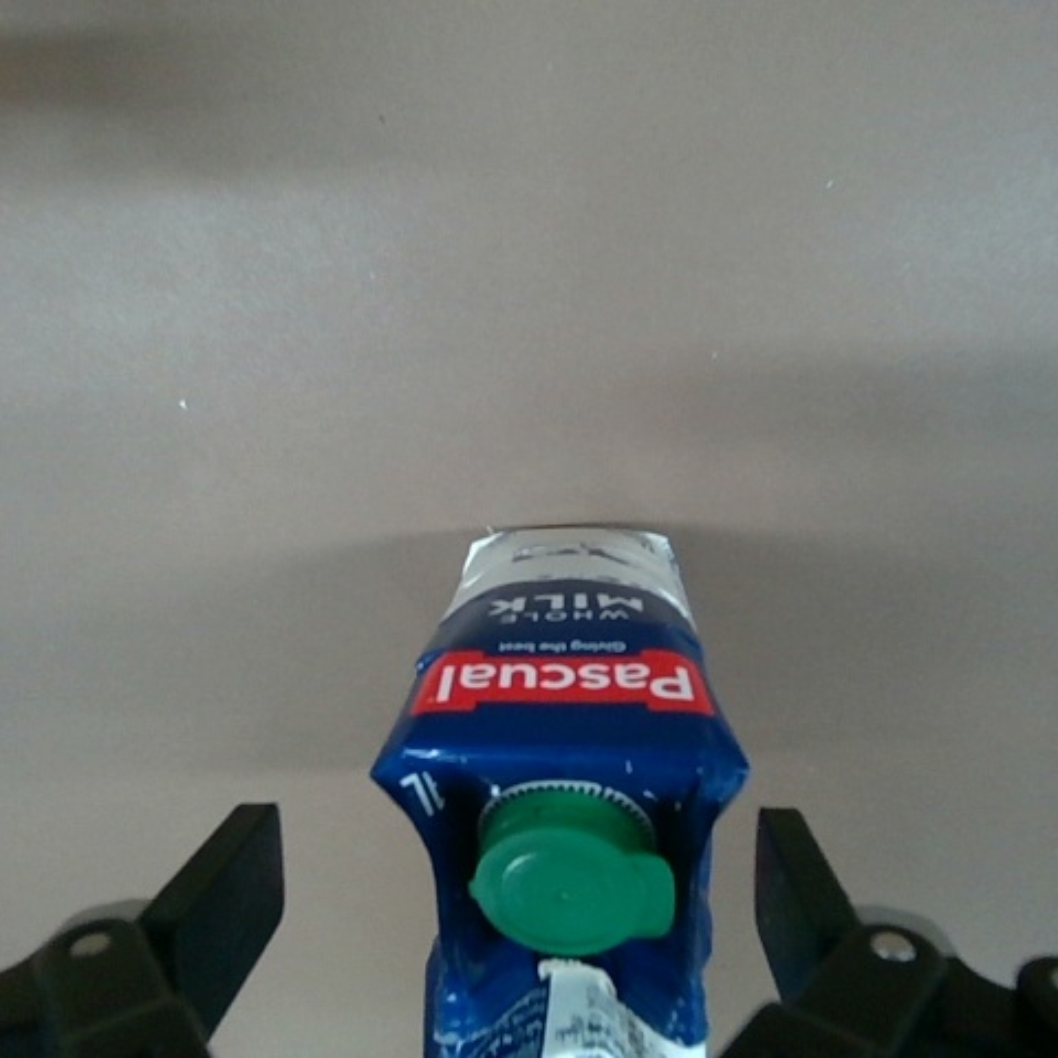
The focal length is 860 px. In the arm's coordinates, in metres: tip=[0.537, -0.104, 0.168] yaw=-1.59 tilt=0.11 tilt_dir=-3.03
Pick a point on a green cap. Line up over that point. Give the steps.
Green cap: at (571, 880)
Spot straight below the gripper: (517, 861)
Gap right in the image ≈ 0.010 m
Gap up in the image ≈ 0.011 m (measured parallel to the ground, though from here the point appears below the landing spot)
Image right, in the arm's axes = (cos(yaw), sin(yaw)) = (cos(-1.59), sin(-1.59)) = (-0.019, -1.000)
Image up, in the arm's axes = (-sin(yaw), cos(yaw)) = (1.000, -0.019)
Move = gap right · image right + gap up · image up = 0.010 · (-0.019, -1.000) + 0.011 · (1.000, -0.019) = (0.011, -0.010) m
New position = tip + move = (0.537, -0.104) + (0.011, -0.010) = (0.548, -0.114) m
Distance to move = √(0.011² + (-0.010)²) = 0.015 m
Already lined up (within 0.02 m)? 0.015 < 0.02, so yes
